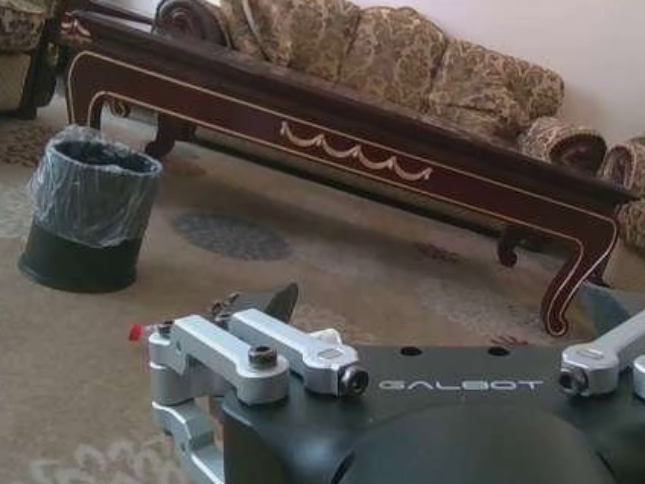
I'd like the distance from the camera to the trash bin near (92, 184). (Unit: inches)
Estimated at 44.8 in.
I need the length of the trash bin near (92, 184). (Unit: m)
Somewhere around 0.336 m.
